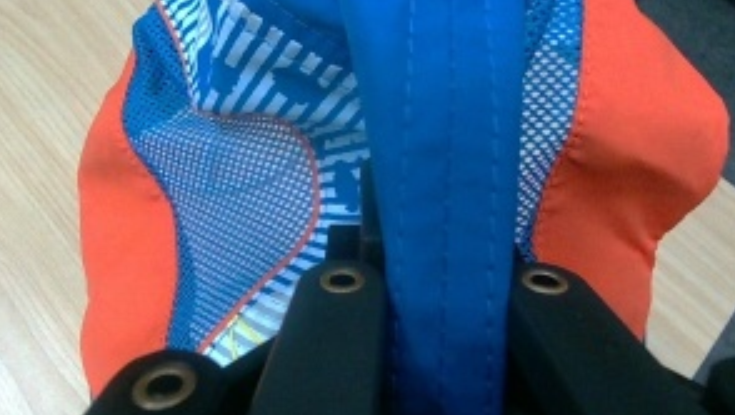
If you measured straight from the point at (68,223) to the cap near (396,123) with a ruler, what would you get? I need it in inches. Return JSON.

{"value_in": 13.8}

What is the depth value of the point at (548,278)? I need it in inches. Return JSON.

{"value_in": 3.1}

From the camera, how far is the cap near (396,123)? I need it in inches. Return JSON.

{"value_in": 3.1}

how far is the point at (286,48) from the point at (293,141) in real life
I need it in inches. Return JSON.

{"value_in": 0.9}

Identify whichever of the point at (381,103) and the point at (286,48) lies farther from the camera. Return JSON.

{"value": "point at (286,48)"}

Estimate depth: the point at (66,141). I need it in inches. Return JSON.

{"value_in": 15.3}

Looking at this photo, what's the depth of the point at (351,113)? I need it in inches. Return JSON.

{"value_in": 4.9}

